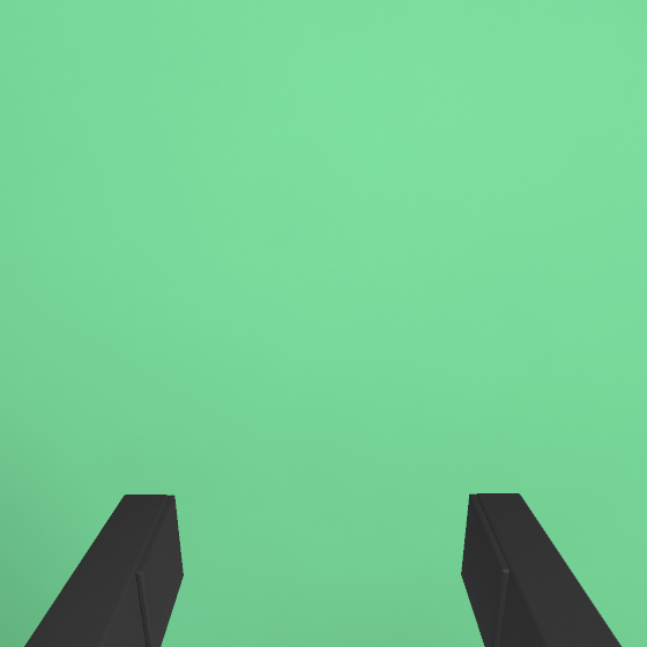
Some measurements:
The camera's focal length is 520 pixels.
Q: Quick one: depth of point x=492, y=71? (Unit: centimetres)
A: I'd estimate 7.7 centimeters.
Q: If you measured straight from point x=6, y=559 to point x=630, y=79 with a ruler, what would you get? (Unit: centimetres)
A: That's roughly 14.3 centimeters.
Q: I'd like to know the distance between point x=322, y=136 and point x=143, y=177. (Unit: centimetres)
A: roughly 2.9 centimeters
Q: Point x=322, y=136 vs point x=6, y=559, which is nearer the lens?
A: It's point x=322, y=136.
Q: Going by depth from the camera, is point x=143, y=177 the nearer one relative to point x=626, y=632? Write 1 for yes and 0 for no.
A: 1
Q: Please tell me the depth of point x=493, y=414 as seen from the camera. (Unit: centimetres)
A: 9.7 centimeters from the camera.
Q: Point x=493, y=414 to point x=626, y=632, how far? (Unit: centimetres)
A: 6.5 centimeters or so.
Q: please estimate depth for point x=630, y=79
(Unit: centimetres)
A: That's 7.8 centimeters.
